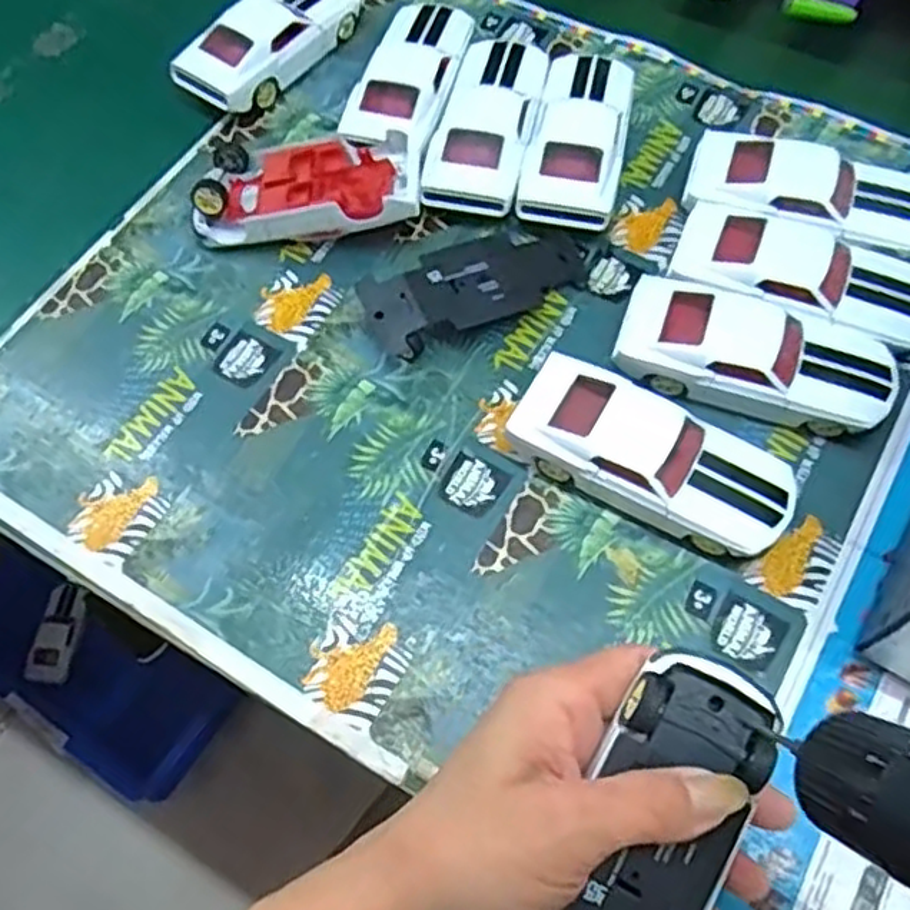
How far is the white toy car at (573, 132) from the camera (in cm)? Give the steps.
Edges: (595, 56), (560, 226)
True span ≈ 10.0 cm
Apparent span = √((595 - 560)² + (226 - 56)²) = 174 px
Focal length ≈ 830 px
Distance from the camera = focal length × true span / apparent span = 830 × 10.0 / 174 = 47.7 cm
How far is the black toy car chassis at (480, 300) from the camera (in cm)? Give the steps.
Edges: (366, 328), (577, 246)
True span ≈ 12.0 cm
Apparent span = √((577 - 366)² + (328 - 246)²) = 226 px
Distance from the camera = focal length × true span / apparent span = 830 × 12.0 / 226 = 44.1 cm
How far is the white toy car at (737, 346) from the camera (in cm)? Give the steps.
Edges: (622, 320), (897, 396)
True span ≈ 13.9 cm
Apparent span = √((897 - 622)² + (396 - 320)²) = 285 px
Distance from the camera = focal length × true span / apparent span = 830 × 13.9 / 285 = 40.5 cm
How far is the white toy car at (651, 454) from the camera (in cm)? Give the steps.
Edges: (523, 394), (787, 528)
True span ≈ 13.8 cm
Apparent span = √((787 - 523)² + (528 - 394)²) = 296 px
Distance from the camera = focal length × true span / apparent span = 830 × 13.8 / 296 = 38.7 cm
